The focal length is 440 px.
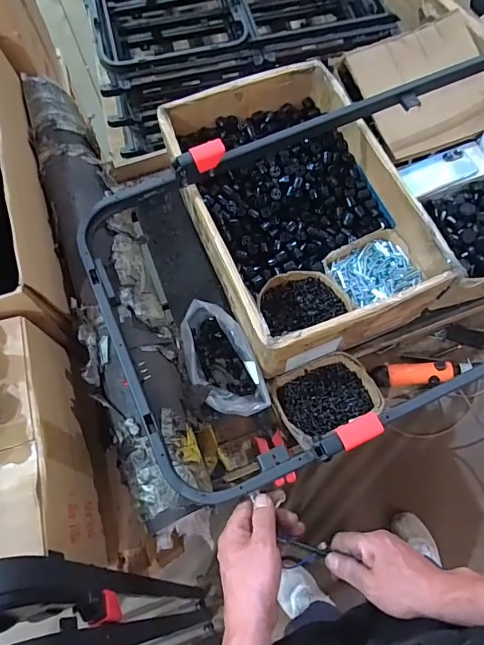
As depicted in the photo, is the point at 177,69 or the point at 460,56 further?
the point at 177,69

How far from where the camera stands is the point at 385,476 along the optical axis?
1.41 m

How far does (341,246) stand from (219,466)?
0.46 meters

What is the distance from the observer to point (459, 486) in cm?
138.2

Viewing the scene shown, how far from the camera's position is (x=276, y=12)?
200.6cm

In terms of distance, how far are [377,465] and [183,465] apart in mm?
1008

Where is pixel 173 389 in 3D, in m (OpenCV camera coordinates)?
(-0.104, 0.101, 0.662)

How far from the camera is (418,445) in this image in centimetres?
142.0

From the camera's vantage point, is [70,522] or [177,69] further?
[177,69]

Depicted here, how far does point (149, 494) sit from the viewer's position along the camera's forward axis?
0.57m

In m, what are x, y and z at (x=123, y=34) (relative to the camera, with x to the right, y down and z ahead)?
(-0.482, -1.177, 1.787)

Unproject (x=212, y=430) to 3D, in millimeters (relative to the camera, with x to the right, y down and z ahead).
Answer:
(-54, 199, 803)

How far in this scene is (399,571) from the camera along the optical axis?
0.48 metres

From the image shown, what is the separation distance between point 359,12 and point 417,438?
1.71 meters

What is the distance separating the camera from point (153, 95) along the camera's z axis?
1.61m

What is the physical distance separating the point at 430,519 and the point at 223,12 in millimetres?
2103

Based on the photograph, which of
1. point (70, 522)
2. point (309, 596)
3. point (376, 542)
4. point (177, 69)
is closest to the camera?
point (376, 542)

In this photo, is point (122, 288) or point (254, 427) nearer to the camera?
point (122, 288)

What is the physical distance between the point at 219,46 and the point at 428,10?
728 millimetres

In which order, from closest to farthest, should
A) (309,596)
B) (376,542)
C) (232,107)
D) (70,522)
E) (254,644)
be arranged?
(254,644) → (376,542) → (70,522) → (232,107) → (309,596)

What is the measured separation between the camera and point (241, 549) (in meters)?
0.48

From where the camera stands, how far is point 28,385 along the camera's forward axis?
559mm

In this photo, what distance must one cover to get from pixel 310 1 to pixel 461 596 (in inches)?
88.87
